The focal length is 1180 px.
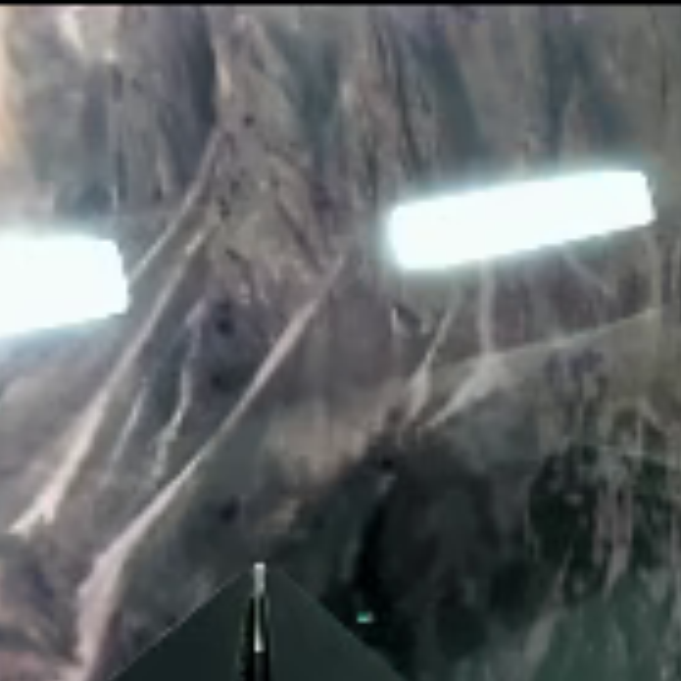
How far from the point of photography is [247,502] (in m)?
0.542

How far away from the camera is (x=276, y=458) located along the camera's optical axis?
0.559m

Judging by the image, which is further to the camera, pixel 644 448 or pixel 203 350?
pixel 644 448

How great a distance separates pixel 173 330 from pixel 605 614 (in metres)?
0.337

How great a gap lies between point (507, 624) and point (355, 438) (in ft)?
0.490

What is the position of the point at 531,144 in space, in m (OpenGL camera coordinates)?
(0.112, 0.115, -0.719)

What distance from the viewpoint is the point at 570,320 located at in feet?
2.358

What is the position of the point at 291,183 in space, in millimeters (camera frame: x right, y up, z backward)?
(-25, 78, -597)

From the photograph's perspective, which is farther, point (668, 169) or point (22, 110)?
point (668, 169)

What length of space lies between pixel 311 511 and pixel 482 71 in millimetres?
288

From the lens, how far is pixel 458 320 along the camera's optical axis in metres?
0.659

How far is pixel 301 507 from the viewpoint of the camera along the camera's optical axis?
0.565 m

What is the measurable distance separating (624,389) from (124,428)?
0.361 metres

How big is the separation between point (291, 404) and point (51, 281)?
0.137 metres

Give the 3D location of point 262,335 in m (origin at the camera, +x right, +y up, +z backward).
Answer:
(-0.038, 0.002, -0.566)

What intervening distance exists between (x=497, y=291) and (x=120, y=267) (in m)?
0.247

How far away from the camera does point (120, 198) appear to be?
52.9 cm

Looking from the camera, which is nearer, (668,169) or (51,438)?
(51,438)

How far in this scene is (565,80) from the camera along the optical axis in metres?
0.748

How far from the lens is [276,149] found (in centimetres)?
59.5

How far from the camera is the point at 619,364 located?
743 mm
